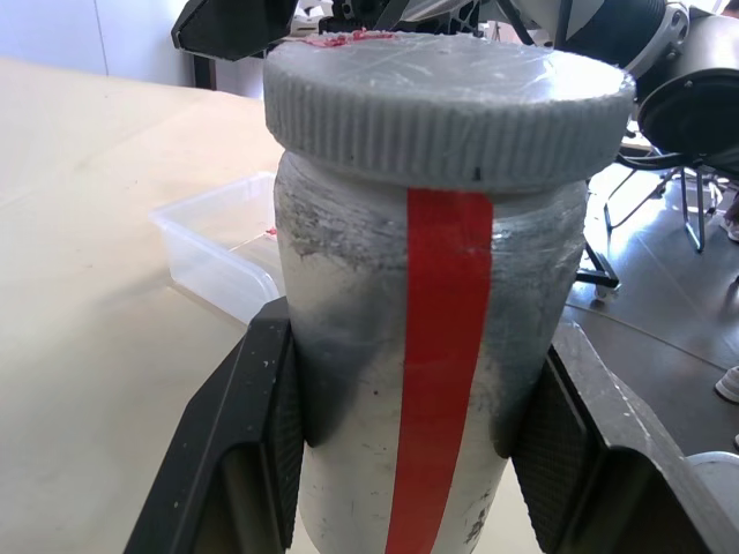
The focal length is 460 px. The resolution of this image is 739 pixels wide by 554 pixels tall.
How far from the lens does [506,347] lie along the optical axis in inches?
2.43

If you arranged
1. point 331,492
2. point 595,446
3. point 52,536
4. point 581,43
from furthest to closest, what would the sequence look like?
point 581,43
point 52,536
point 331,492
point 595,446

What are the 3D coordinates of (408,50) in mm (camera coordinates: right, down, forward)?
(6, -34, 68)

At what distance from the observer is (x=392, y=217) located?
0.055 meters

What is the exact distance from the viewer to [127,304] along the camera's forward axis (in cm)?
27.8

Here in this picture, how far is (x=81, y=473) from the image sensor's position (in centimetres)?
18.6

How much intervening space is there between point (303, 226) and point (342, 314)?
13 mm

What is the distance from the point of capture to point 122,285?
292 mm

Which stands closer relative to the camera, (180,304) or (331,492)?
(331,492)

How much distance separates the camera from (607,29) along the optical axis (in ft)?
0.808

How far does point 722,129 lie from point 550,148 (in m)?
0.288

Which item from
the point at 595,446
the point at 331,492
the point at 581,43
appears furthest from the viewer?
the point at 581,43

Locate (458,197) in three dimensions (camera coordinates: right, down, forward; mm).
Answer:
(11, -10, 54)

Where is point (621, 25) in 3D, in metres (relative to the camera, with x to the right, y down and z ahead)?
(0.137, -0.138, 0.245)

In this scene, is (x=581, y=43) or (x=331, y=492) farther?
(x=581, y=43)

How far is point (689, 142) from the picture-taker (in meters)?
0.270

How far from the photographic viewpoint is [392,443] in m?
0.070

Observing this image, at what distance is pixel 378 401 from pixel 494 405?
0.018 m

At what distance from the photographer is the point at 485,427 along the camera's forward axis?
7.0 centimetres

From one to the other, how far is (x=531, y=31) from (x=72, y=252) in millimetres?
331

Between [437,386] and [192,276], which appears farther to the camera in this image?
[192,276]

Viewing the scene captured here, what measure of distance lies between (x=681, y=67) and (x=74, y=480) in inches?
14.39
